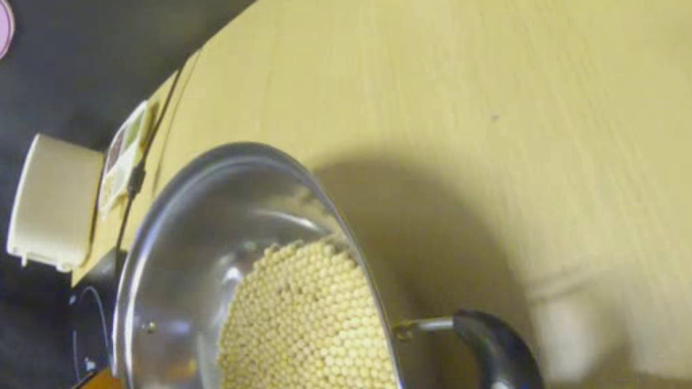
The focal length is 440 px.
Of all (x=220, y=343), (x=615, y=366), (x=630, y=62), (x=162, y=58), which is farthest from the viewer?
(x=162, y=58)

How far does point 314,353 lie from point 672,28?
285 millimetres

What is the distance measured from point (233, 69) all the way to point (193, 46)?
0.171 meters

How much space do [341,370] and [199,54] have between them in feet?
1.698

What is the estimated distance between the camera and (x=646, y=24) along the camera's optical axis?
0.167 meters

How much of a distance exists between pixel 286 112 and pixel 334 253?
0.500 feet

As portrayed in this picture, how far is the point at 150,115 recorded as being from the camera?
1.978ft

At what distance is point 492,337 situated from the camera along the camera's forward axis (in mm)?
105

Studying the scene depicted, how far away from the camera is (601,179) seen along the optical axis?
16.3 centimetres

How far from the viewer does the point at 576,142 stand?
0.578 feet

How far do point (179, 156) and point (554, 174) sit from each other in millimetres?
419

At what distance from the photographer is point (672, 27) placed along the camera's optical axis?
15.7cm

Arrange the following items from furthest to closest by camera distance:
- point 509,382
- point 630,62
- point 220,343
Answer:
point 220,343, point 630,62, point 509,382

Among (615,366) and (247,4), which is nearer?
(615,366)

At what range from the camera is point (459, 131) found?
224 mm

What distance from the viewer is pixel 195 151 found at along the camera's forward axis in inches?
17.65

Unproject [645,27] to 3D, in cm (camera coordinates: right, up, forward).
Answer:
(14.4, 10.4, 16.8)

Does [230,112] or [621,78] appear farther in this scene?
[230,112]

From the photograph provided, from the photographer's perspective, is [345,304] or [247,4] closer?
[345,304]

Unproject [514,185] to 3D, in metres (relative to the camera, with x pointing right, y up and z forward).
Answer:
(0.078, 0.006, 0.191)

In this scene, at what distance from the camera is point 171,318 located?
303 mm

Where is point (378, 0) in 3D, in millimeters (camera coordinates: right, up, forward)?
(15, 180, 324)

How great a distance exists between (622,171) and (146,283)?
12.41 inches
